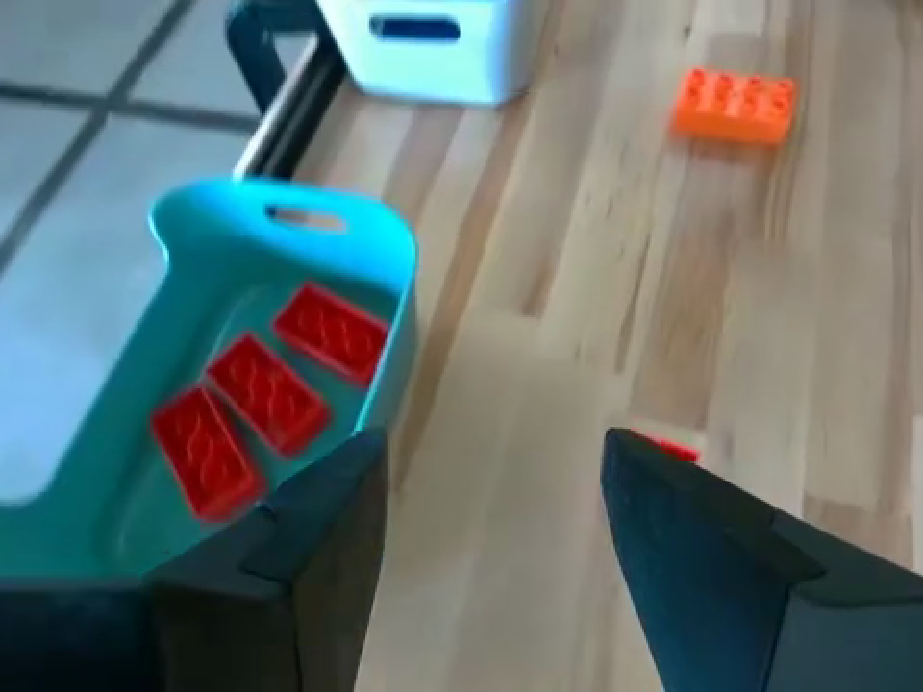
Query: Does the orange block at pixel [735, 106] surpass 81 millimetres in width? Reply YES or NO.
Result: NO
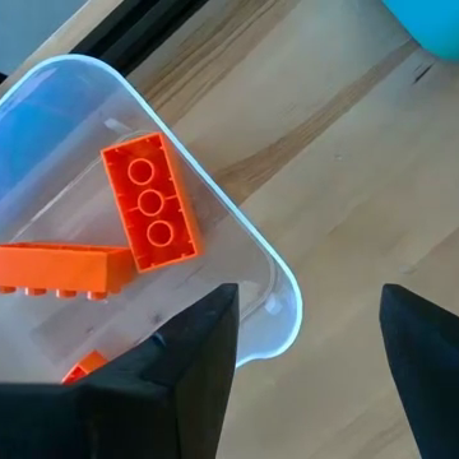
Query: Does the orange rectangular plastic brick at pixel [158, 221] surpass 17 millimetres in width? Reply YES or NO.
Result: YES
